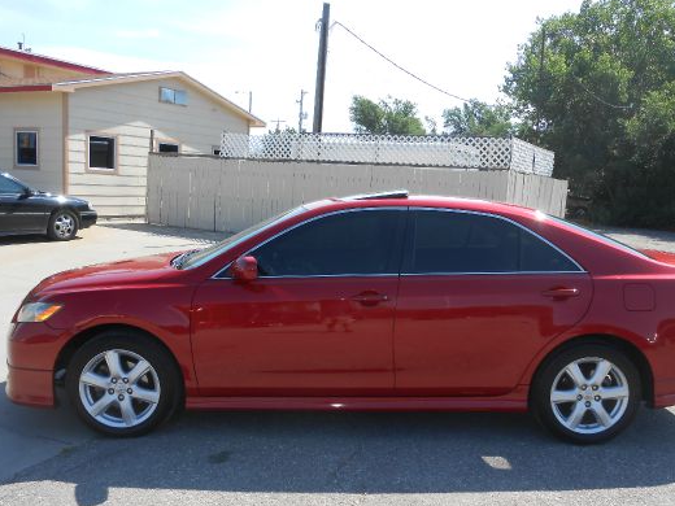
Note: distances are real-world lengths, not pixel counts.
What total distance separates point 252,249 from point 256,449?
123cm

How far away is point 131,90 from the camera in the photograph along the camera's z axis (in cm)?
1744

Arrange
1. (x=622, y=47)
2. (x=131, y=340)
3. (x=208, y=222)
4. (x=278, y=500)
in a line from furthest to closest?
(x=622, y=47), (x=208, y=222), (x=131, y=340), (x=278, y=500)

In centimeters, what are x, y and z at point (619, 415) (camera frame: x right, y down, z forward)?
(177, 102, 417)

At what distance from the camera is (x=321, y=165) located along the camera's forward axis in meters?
15.2

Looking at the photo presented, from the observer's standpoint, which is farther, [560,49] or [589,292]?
[560,49]

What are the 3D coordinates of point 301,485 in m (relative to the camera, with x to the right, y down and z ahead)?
(-0.19, 1.27, 3.63)

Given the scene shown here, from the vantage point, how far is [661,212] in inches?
1063

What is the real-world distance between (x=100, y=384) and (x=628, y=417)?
3.31 metres

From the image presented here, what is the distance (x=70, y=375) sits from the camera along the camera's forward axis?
4134mm

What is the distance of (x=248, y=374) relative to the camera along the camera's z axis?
13.5ft

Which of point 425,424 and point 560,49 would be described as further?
point 560,49

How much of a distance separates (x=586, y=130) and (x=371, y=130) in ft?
109

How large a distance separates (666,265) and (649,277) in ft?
0.72

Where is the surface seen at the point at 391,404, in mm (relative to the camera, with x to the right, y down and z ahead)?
(336, 943, 4157)

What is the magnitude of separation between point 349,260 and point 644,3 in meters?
37.2

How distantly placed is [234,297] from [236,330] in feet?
0.65

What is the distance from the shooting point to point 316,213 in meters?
4.32

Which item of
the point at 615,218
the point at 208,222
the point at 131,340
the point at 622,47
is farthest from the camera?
the point at 622,47

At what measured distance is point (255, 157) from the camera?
16.4m

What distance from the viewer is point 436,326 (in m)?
4.06

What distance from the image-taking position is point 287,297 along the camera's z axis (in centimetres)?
406

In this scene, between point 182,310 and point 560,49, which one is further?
point 560,49
